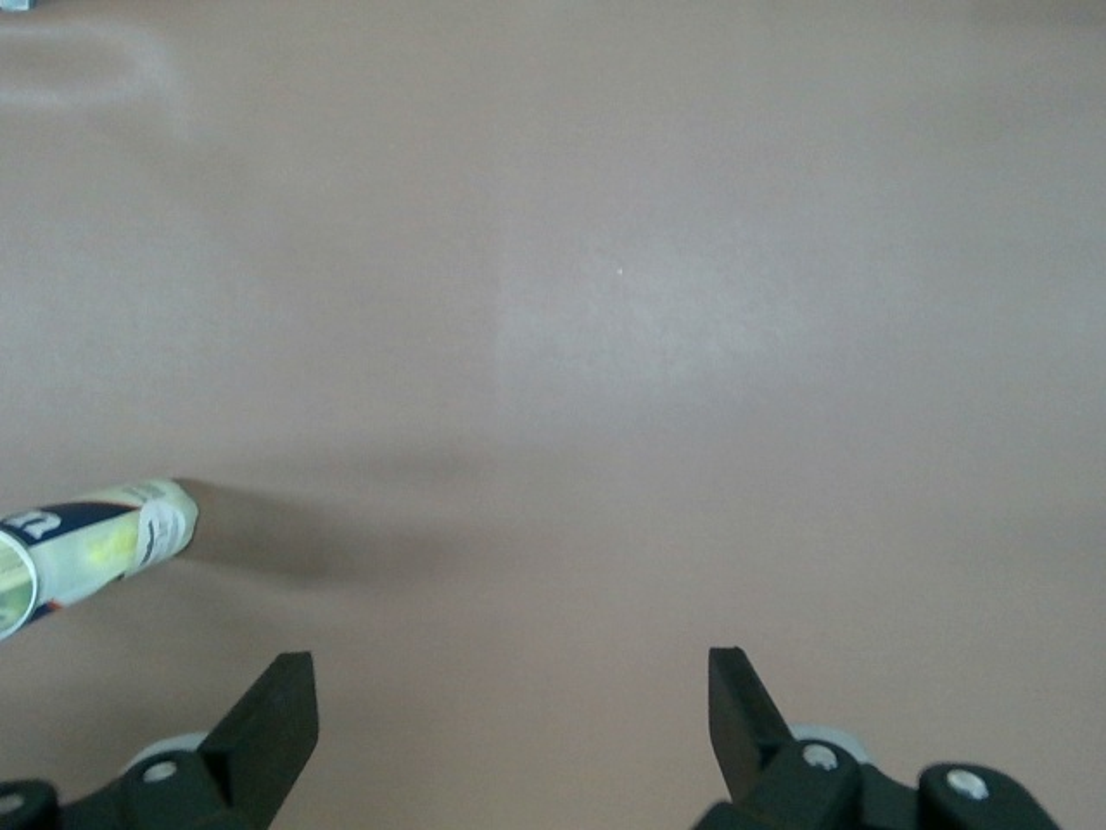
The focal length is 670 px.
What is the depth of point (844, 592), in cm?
63.0
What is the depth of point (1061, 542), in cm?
63.0
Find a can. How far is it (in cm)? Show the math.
Pixel: (66, 549)
Opposite edges: (65, 503), (105, 585)
Span in pixels = √((105 - 65)² + (585 - 503)²) = 91 px
Physical span ≈ 6.6 cm
Distance = focal length × physical span / span in pixels = 670 × 6.6 / 91 = 48.6 cm
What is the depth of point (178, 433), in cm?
60.7
